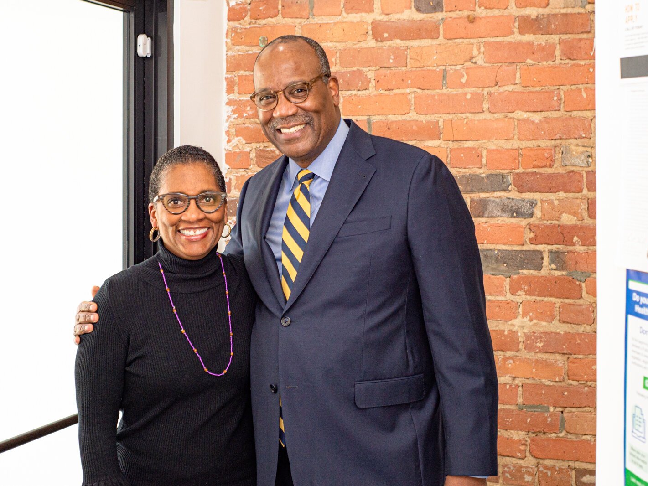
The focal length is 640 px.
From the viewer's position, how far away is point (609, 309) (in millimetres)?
1046

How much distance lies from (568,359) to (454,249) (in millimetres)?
1102

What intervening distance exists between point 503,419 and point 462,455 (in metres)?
0.99

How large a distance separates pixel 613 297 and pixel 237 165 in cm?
184

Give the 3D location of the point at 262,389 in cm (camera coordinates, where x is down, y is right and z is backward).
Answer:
(36, -15, -156)

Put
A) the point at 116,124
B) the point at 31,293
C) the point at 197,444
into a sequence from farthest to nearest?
1. the point at 116,124
2. the point at 31,293
3. the point at 197,444

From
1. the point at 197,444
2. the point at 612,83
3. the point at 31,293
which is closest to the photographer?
the point at 612,83

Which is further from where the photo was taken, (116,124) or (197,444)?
(116,124)

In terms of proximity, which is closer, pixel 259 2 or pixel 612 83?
pixel 612 83

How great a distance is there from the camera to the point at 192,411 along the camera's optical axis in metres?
1.48

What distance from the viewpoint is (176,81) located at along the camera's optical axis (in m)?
2.39

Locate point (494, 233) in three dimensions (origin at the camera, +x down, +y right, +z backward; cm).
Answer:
(-3, 63, -238)

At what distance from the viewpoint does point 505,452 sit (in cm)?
240

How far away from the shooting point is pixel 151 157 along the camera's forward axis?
2.41 meters

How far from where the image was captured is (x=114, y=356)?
1.44m

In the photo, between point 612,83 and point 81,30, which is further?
point 81,30

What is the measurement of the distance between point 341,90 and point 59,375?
1.46 metres

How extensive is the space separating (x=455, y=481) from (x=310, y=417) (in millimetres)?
369

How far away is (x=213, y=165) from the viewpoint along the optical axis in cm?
163

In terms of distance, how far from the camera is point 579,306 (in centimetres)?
233

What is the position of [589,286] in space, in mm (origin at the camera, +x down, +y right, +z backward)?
(155, 956, -2320)

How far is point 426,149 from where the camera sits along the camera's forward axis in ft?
8.08

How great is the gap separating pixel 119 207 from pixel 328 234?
1152 mm
